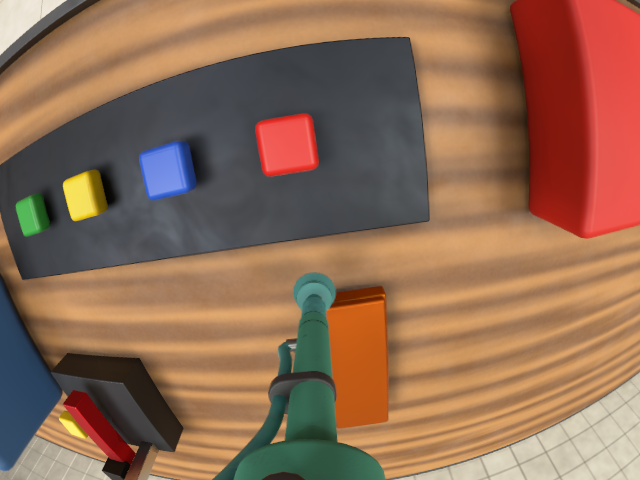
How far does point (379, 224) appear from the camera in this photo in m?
0.25

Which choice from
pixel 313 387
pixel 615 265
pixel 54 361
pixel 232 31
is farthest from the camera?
pixel 54 361

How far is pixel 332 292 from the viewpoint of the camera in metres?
0.23

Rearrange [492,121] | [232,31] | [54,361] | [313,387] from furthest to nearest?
1. [54,361]
2. [492,121]
3. [232,31]
4. [313,387]

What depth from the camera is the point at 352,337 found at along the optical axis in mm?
266

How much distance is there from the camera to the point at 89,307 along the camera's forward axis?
0.29m

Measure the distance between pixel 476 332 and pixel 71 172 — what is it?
1.569ft

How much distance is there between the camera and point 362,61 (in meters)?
0.20

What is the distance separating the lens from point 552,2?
0.422 ft

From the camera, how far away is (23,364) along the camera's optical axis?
269 millimetres

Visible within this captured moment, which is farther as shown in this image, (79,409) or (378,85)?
(79,409)

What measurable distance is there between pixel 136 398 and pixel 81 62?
387mm

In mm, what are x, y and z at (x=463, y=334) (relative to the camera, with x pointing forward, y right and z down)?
(305, 166, 109)

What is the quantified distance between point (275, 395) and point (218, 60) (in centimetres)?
24.6

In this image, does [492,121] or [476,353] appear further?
[476,353]

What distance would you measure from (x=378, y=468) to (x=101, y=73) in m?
0.35

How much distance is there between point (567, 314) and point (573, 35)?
1.151ft

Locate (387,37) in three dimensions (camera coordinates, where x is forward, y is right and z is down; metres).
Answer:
(0.196, 0.054, -0.162)

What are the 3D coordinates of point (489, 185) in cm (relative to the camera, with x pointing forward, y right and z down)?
(24.8, 16.1, -5.2)

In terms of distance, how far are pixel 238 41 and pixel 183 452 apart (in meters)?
0.60

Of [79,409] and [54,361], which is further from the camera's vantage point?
[54,361]

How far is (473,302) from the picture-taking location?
29.1 centimetres

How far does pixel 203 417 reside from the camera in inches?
13.84
